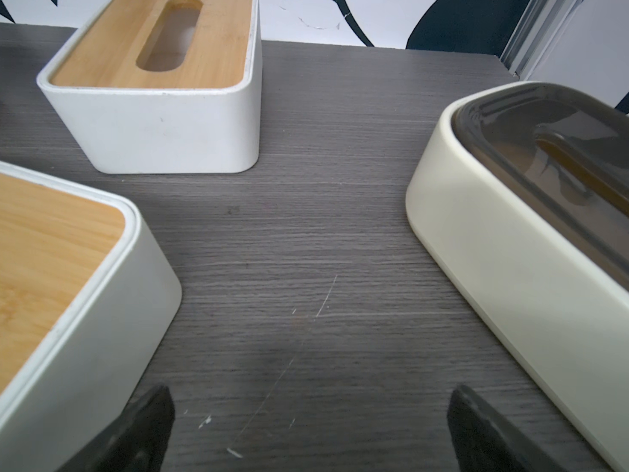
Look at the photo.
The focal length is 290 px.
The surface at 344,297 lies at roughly 16.7 cm from the camera.
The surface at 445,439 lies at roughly 13.0 cm from the camera.
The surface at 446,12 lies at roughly 37.4 cm from the camera.
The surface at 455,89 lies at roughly 32.5 cm from the camera.
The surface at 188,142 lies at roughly 19.4 cm from the camera.
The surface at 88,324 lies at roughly 10.2 cm from the camera.
